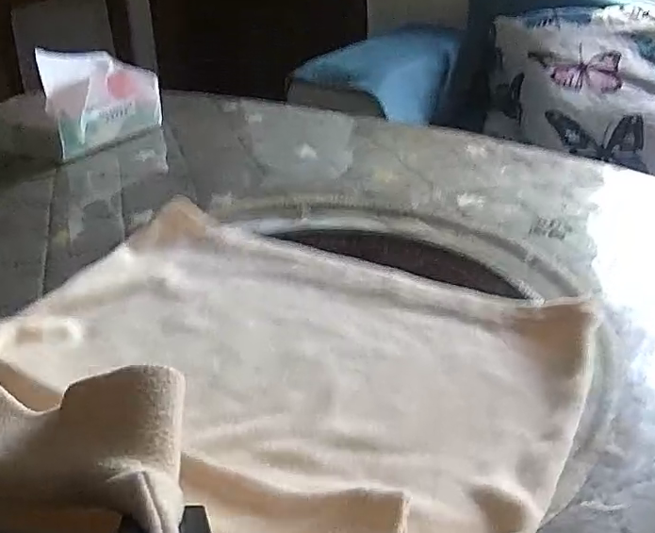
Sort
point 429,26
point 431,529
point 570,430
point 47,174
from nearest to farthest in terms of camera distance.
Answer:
1. point 431,529
2. point 570,430
3. point 47,174
4. point 429,26

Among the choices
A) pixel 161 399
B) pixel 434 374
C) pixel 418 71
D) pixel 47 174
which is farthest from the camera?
pixel 418 71

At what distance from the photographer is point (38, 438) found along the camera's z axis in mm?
153

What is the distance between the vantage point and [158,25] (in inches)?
97.80

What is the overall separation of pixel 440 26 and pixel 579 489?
1840 mm

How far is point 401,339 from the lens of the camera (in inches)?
13.89

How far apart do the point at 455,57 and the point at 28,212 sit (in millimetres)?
1462

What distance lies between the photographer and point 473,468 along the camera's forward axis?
0.273 meters

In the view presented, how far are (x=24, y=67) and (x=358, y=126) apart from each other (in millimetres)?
2686

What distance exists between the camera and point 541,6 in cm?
172.2

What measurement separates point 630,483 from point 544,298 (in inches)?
5.76

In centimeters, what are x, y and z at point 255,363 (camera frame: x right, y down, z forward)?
(-3.4, 4.6, 33.3)

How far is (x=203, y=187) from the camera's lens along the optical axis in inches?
20.80

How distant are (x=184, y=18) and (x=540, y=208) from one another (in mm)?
2331

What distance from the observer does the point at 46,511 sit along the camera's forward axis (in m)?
0.143

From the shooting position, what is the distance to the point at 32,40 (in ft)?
8.898

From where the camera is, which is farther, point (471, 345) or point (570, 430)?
point (471, 345)

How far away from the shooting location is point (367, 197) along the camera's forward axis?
51.2 cm

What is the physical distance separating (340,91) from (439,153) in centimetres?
79.8

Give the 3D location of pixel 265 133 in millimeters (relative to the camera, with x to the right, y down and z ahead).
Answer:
(-54, -123, 642)

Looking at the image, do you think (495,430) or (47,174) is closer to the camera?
(495,430)

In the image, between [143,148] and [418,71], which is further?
[418,71]

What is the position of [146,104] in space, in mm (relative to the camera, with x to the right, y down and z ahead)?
(-166, -157, 642)
